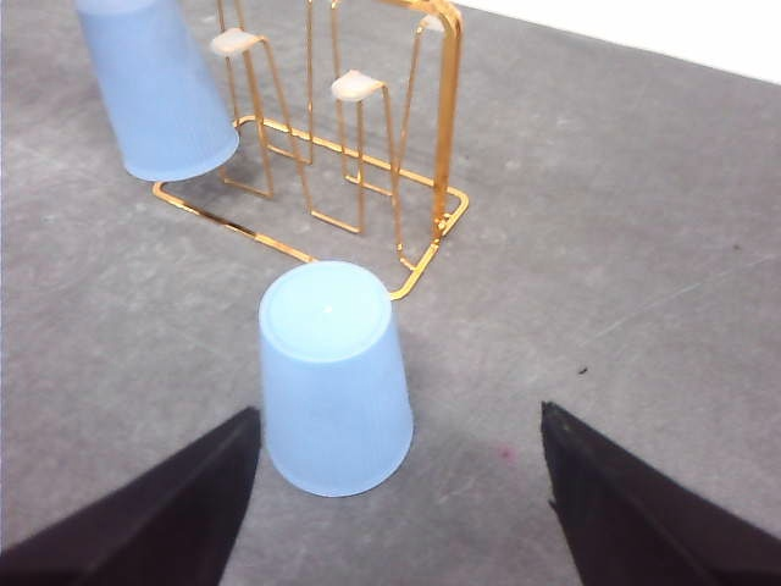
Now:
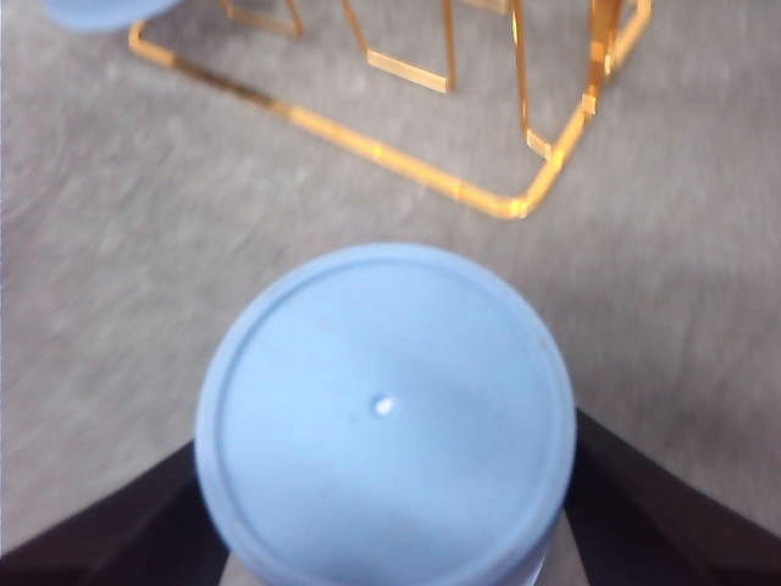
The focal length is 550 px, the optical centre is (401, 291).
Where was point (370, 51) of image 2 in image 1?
[313, 211]
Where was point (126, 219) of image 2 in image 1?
[149, 292]
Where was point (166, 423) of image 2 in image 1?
[174, 408]
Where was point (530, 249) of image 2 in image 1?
[402, 317]
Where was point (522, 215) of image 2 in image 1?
[398, 297]
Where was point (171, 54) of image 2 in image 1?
[182, 200]
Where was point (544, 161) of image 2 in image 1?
[411, 272]
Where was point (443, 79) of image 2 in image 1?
[356, 229]
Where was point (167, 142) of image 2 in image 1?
[179, 250]
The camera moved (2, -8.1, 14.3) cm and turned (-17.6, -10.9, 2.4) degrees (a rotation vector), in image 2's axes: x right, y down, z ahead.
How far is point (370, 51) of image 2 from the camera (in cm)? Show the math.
Match in image 1: (313, 211)
Lens distortion: small
Without the rotation = (313, 211) rotated by (17.6, 10.9, -2.4) degrees = (408, 28)
Parallax in x = 408 − 370 = 38 px
Pixels from centre = 408 − 401 = 7 px
Depth = (focal length × move right − pixels from centre × move ahead) / parallax = (550 × 2 − 7 × 14.3) / 38 = (1100 − 100.1) / 38 = 999.9 / 38 = 26.3 cm
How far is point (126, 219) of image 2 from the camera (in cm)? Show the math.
Match in image 1: (149, 292)
Lens distortion: small
Without the rotation = (149, 292) rotated by (17.6, 10.9, -2.4) degrees = (256, 131)
Parallax in x = 256 − 126 = 130 px
Pixels from centre = 256 − 401 = -145 px
Depth = (focal length × move right − pixels from centre × move ahead) / parallax = (550 × 2 − (-145) × 14.3) / 130 = (1100 − (-2073.5)) / 130 = 3173.5 / 130 = 24.4 cm
